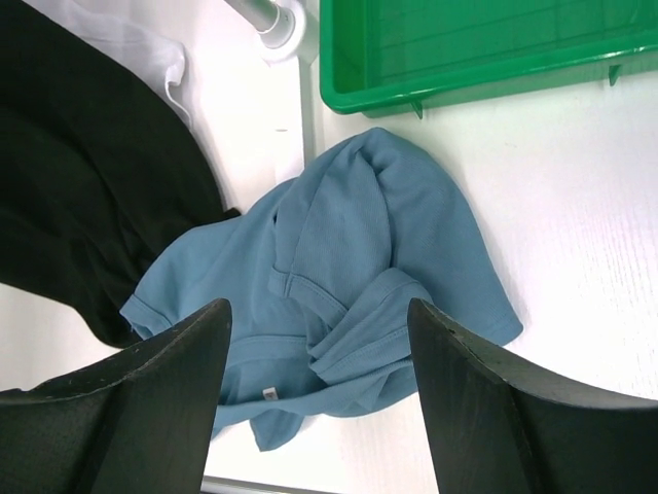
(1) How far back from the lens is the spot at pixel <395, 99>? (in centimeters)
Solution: 26.9 centimeters
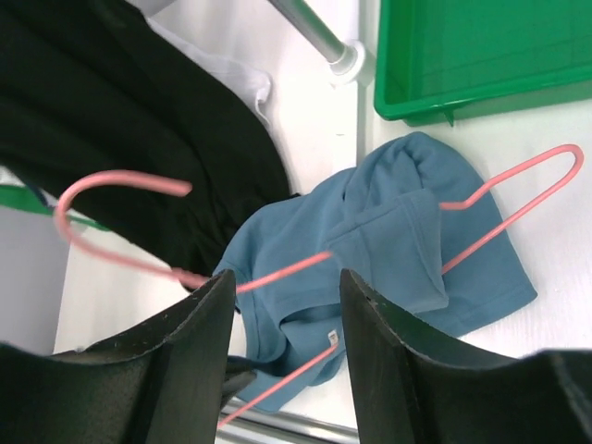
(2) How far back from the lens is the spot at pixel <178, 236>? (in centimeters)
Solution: 50.9 centimeters
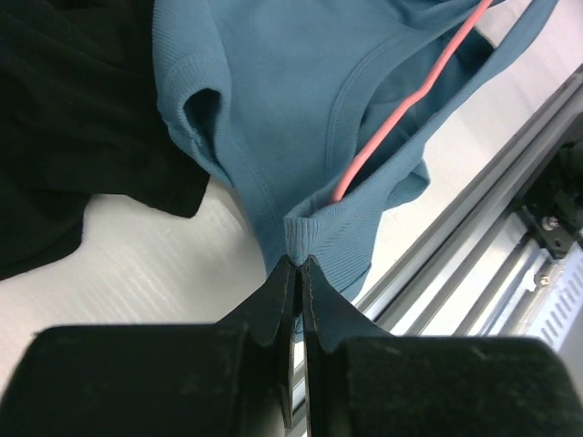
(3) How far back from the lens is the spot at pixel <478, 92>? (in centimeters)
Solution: 33.5 centimeters
